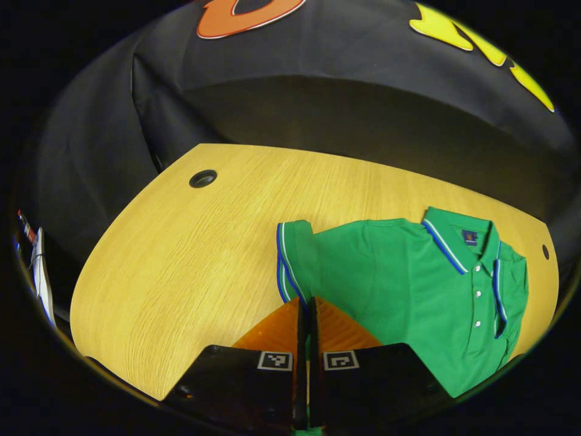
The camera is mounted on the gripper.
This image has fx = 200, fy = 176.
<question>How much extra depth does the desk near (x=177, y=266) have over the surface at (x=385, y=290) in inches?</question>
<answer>1.5 inches</answer>
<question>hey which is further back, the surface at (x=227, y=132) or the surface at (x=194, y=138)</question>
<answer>The surface at (x=194, y=138)</answer>
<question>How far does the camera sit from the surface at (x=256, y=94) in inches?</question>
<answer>10.3 inches</answer>
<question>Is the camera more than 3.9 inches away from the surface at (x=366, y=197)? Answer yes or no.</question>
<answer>Yes</answer>
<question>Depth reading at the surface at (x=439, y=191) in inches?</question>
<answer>9.8 inches</answer>
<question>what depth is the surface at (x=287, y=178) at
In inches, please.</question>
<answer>11.0 inches</answer>
